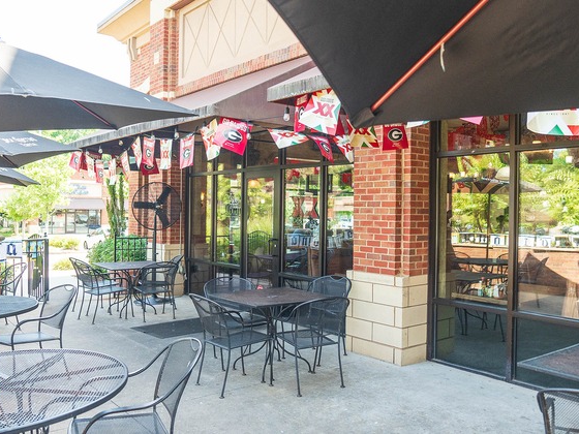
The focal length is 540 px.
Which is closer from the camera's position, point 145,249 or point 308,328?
point 308,328

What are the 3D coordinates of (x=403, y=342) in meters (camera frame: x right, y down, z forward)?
(1.24, 1.37, 5.83)

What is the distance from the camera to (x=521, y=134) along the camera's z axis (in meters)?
5.32

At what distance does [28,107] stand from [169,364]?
2321 millimetres

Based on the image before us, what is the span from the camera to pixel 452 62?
226cm

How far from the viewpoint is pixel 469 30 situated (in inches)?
82.5

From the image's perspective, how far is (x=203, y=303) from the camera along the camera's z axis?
540 centimetres

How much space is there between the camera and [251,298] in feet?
18.8

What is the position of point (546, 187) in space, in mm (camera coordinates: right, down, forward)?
(2544, -292, 5191)

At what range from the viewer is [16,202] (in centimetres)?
2625

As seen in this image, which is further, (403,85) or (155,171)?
(155,171)

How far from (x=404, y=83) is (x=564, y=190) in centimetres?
341

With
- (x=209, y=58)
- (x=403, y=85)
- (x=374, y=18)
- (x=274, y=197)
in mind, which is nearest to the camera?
(x=374, y=18)

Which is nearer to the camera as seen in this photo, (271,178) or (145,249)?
(271,178)

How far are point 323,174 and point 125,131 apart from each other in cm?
320

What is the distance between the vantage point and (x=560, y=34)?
201 cm

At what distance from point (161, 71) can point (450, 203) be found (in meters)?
7.55

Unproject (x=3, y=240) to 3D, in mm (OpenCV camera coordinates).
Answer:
(-4600, 377, 9192)

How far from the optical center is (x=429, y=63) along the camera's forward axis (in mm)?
2321

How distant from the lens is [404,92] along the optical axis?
2.49m

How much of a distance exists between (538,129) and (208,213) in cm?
733

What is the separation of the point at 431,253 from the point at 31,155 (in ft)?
15.3

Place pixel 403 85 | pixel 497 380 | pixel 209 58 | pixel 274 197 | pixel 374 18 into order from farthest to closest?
pixel 209 58 > pixel 274 197 > pixel 497 380 > pixel 403 85 > pixel 374 18
